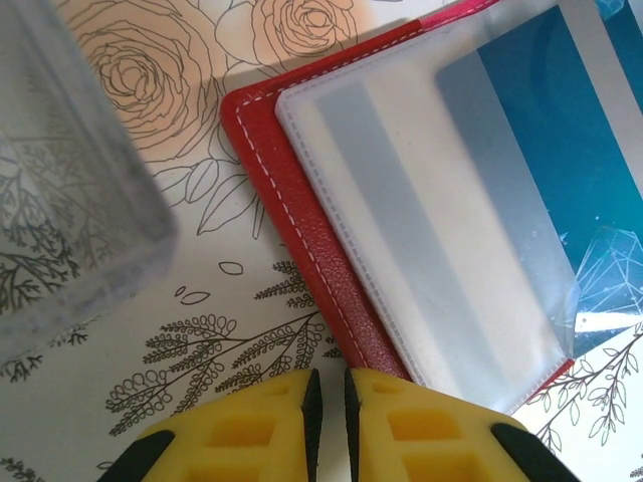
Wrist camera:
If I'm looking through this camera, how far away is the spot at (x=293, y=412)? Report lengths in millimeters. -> 68
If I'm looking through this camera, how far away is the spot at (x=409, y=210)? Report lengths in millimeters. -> 88
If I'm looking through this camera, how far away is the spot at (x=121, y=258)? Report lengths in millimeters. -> 83
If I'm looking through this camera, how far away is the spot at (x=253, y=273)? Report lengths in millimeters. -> 91
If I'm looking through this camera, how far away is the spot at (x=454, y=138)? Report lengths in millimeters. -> 93
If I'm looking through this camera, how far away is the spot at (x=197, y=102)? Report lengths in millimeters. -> 88
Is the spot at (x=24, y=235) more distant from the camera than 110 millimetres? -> Nope.
